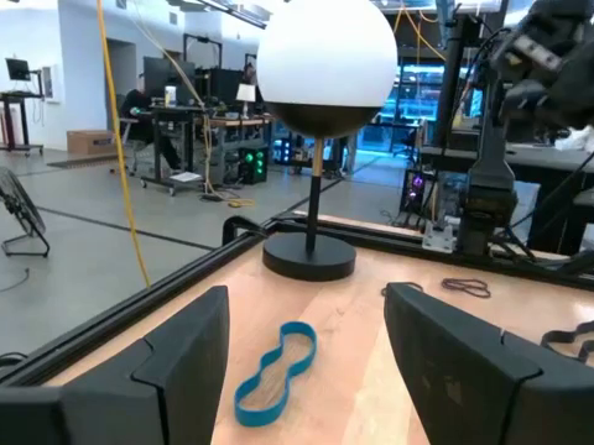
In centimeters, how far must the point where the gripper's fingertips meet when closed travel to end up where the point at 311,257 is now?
50.1

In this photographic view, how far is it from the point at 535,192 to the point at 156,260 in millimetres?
2160

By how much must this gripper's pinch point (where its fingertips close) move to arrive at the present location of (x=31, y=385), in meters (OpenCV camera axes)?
(-0.231, 0.120, 0.216)

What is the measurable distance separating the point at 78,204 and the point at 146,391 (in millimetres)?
4074

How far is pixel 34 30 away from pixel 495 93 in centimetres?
619.7

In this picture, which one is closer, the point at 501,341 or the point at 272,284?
the point at 501,341

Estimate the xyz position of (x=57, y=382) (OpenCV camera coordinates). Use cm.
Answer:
(-21.1, 14.1, 33.4)

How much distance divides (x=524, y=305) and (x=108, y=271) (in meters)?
2.300

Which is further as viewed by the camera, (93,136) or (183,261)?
(93,136)

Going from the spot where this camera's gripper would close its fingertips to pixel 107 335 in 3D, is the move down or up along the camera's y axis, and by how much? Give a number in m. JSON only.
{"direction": "down", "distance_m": 0.098}

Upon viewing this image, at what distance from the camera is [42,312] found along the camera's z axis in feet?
6.107

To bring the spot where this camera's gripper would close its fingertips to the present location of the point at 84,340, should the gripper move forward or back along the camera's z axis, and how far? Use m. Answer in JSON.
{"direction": "forward", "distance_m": 0.266}

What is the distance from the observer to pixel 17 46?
4.961 metres

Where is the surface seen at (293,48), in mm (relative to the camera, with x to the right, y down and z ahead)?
(-5, -220, 510)

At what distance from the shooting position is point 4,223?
297.2cm

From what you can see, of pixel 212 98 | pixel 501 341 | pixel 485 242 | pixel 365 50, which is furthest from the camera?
pixel 212 98

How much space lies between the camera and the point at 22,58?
4994 millimetres

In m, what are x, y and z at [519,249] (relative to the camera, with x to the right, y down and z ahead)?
(0.378, 0.046, 0.711)

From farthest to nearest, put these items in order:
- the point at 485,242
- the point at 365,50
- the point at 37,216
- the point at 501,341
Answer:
the point at 37,216 → the point at 485,242 → the point at 365,50 → the point at 501,341

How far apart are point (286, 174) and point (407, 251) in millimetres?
4760

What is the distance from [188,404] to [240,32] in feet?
19.413

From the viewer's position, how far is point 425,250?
713 mm

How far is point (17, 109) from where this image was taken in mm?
4999

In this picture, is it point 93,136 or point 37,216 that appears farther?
point 93,136

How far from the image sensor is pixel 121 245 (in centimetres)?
274.5

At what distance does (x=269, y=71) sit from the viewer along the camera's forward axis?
0.529m

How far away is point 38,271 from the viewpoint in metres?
2.256
